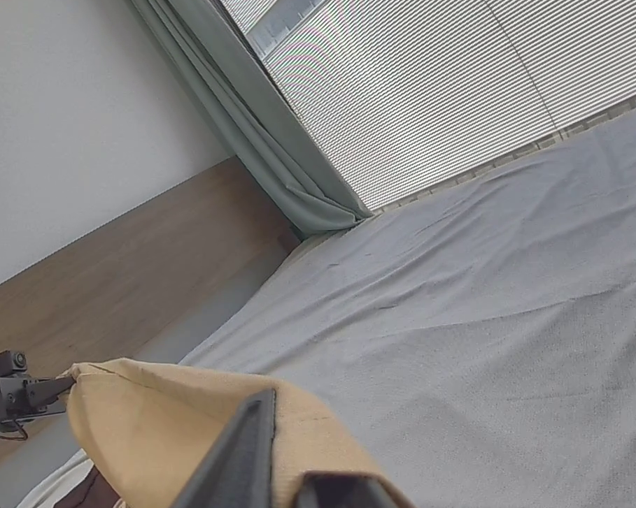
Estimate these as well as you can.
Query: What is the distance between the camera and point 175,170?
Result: ~4.3 feet
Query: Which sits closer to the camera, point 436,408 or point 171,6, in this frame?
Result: Point 436,408
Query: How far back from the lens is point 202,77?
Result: ~4.2 feet
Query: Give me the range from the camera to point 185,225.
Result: ~4.0 feet
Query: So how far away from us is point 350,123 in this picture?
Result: ~4.3 feet
